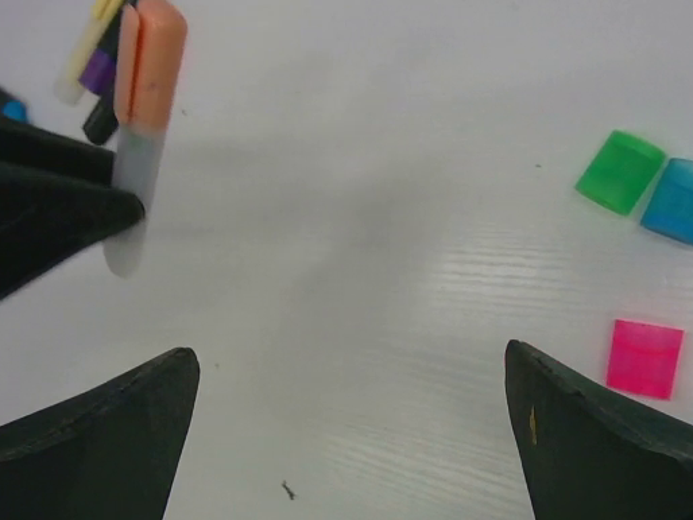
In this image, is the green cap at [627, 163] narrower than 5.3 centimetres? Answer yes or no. yes
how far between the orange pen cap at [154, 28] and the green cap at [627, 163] ~19.7 centimetres
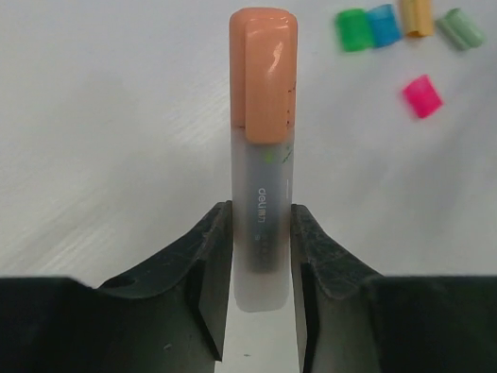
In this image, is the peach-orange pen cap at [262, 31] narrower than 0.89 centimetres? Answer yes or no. no
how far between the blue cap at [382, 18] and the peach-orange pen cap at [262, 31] ~22.3 centimetres
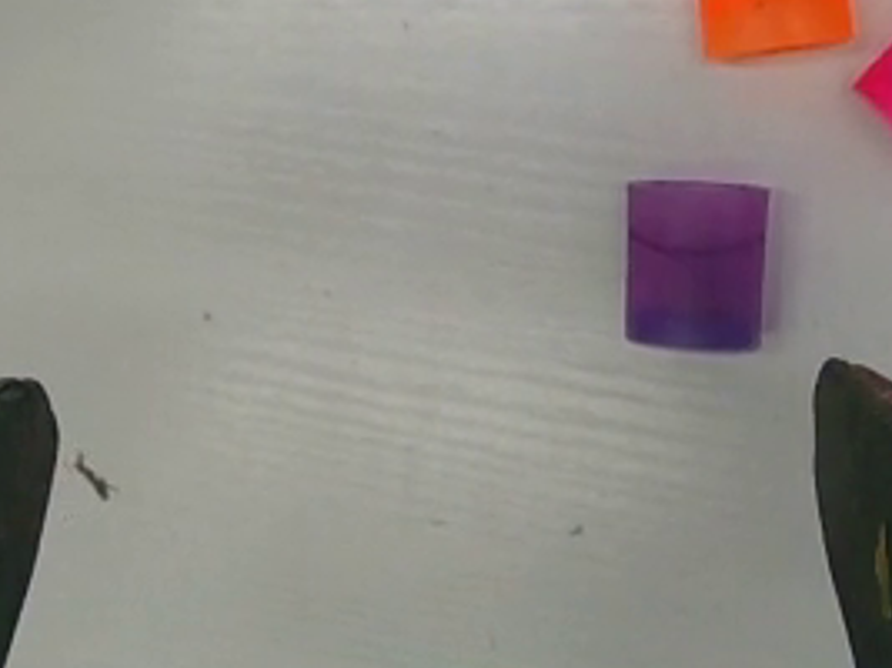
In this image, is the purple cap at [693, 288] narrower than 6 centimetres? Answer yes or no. yes
